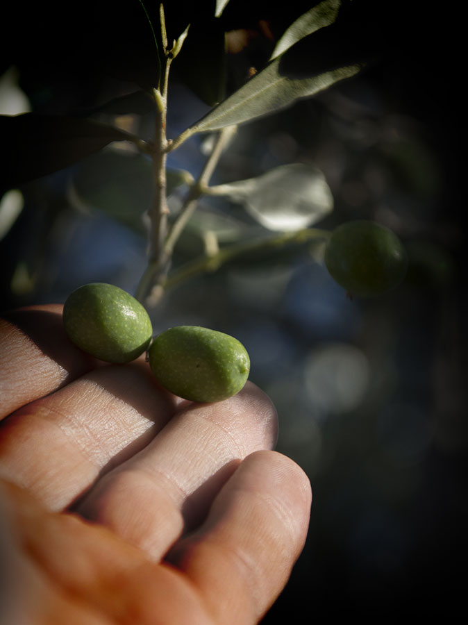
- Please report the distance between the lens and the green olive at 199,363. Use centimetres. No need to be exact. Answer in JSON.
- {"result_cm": 14}
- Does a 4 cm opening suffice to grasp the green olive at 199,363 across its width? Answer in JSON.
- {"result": true}
